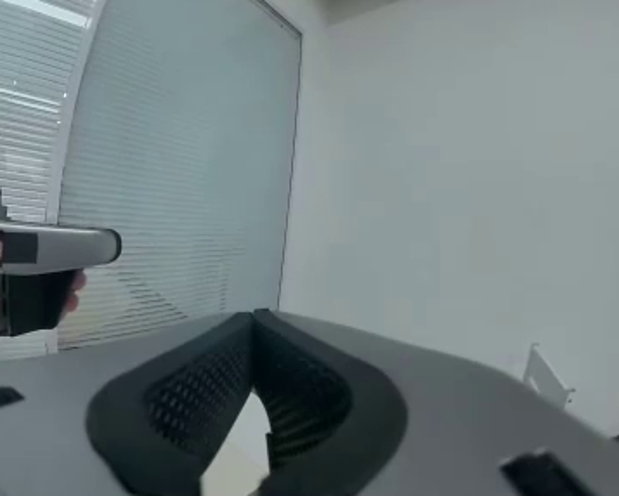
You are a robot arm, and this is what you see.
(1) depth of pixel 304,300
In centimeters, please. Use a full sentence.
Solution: The depth of pixel 304,300 is 159.6cm.
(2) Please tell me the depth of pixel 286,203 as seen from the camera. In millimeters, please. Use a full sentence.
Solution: The estimated depth of pixel 286,203 from the camera is 1406mm.
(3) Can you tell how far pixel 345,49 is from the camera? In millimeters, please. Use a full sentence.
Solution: The distance from the camera to pixel 345,49 is 1366mm.
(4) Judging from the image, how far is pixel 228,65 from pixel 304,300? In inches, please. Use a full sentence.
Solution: The estimated distance from pixel 304,300 to pixel 228,65 is 52.0in.
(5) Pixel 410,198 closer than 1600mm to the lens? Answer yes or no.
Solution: yes
